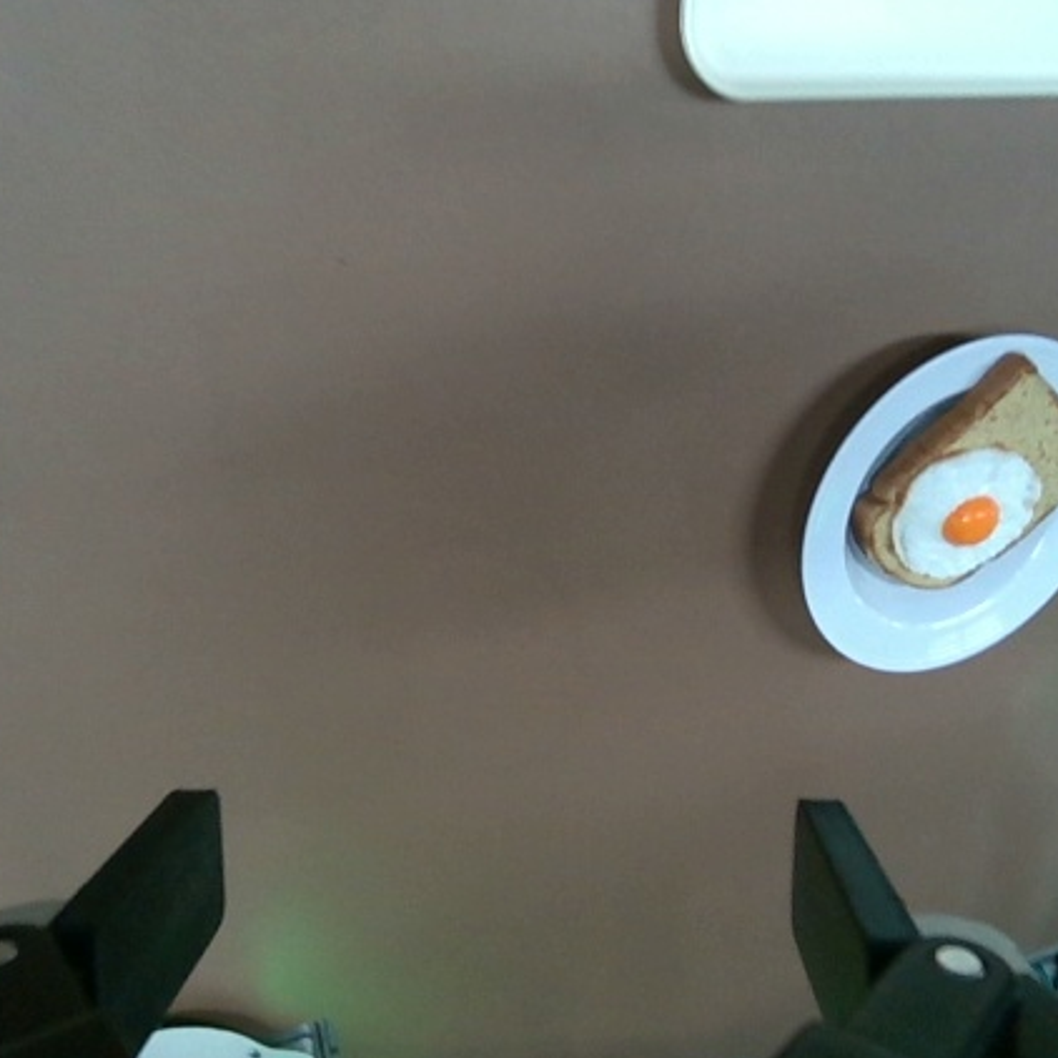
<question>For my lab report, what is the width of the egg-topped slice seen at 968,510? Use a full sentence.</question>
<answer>A grasp on the egg-topped slice seen at 968,510 requires a jaw opening of about 8.9 cm.</answer>
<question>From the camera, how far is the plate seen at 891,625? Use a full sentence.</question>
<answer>The scene depth at the plate seen at 891,625 is 60.0 cm.</answer>
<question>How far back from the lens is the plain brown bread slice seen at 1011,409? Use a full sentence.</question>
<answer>In camera coordinates, the plain brown bread slice seen at 1011,409 has a depth of 53.2 cm.</answer>
